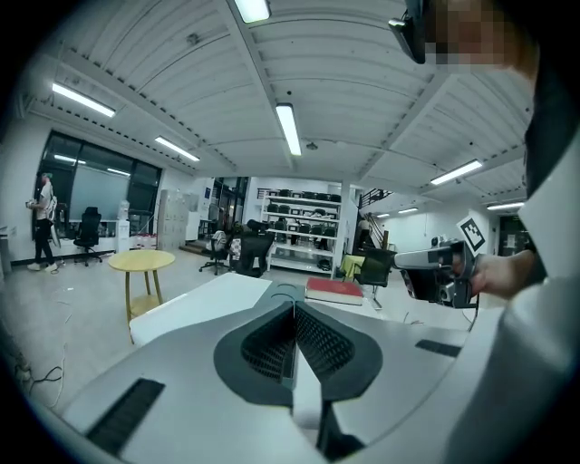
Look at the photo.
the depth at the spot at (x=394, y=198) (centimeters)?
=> The depth is 472.1 cm.
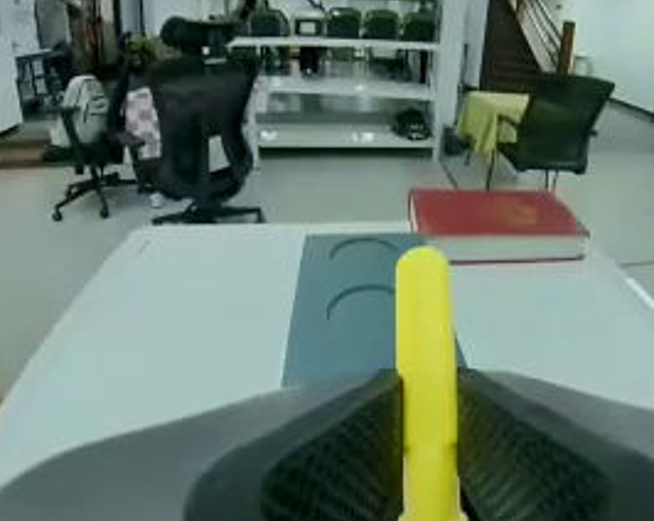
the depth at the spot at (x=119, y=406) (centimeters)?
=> The depth is 38.7 cm.
